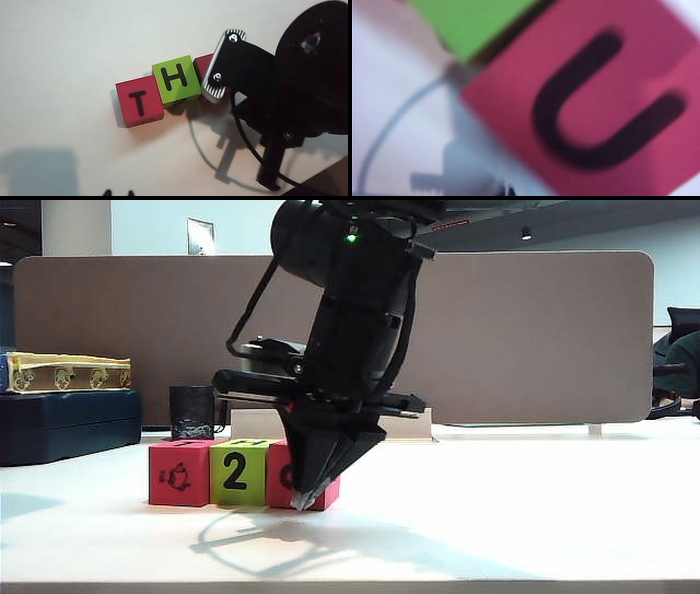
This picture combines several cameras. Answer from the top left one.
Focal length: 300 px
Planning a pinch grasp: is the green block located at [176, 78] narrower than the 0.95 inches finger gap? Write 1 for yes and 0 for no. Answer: 0
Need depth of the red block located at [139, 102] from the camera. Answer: Around 14.4 inches.
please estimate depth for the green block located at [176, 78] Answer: Around 14.7 inches.
